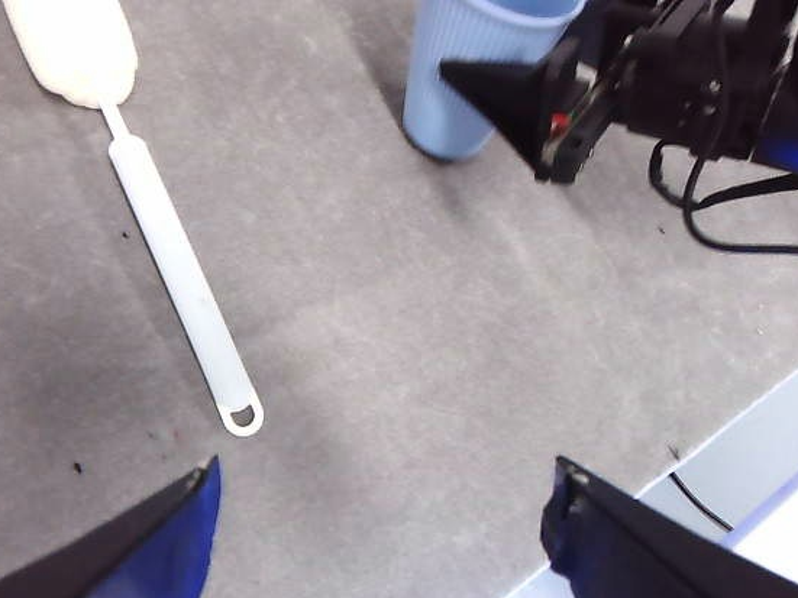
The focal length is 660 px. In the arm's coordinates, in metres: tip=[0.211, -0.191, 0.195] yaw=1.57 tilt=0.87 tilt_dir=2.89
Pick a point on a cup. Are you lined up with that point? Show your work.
Cup: pixel (464, 29)
Going straight down, the gripper lands at: (269, 597)
Gap right in the image ≈ 0.065 m
Gap up in the image ≈ 0.256 m
Image right, in the arm's axes = (cos(yaw), sin(yaw)) = (cos(1.57), sin(1.57)) = (0.001, 1.000)
Image up, in the arm's axes = (-sin(yaw), cos(yaw)) = (-1.000, 0.001)
Move = gap right · image right + gap up · image up = 0.065 · (0.001, 1.000) + 0.256 · (-1.000, 0.001) = (-0.256, 0.065) m
New position = tip + move = (0.211, -0.191) + (-0.256, 0.065) = (-0.045, -0.126) m
Distance to move = √((-0.256)² + 0.065²) = 0.264 m
Lined up (within 0.02 m)? 0.264 ≥ 0.02, so no
